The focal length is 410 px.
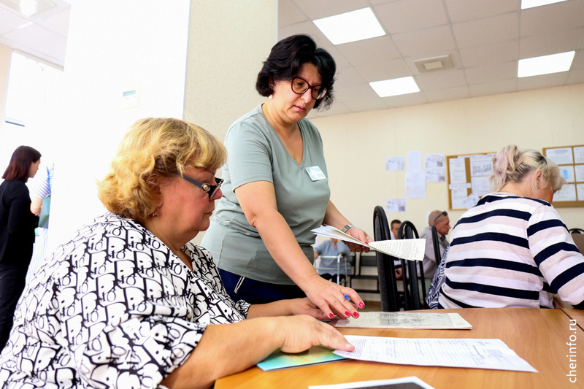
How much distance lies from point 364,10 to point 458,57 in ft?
5.01

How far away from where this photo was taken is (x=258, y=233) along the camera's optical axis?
1.28 meters

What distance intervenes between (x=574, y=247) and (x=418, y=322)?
61cm

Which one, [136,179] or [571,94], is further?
[571,94]

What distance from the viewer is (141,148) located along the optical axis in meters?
0.86

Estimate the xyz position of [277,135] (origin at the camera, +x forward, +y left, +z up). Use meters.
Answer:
(1.35, 0.05, 0.19)

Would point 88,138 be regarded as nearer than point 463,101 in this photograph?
Yes

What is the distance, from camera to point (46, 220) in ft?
9.12

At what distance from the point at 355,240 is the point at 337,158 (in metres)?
5.91

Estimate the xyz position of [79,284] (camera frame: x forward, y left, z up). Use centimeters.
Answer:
(64, 33, -14)

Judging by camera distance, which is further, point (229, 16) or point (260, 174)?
point (229, 16)

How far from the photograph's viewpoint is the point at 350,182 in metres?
6.68

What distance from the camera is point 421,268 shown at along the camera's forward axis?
2.03 m

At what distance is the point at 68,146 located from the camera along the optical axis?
7.32 ft

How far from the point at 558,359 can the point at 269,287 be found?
0.78 meters

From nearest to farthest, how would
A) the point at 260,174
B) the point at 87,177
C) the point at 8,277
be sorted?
the point at 260,174 < the point at 87,177 < the point at 8,277

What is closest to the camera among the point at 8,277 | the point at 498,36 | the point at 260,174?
the point at 260,174

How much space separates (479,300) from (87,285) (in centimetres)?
123

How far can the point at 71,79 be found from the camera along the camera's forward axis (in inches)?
90.9

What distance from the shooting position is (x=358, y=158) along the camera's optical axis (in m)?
6.64

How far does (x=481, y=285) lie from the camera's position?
1.38 m

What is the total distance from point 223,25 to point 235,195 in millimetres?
1351

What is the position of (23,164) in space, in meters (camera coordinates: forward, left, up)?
(2.88, 1.89, 0.21)
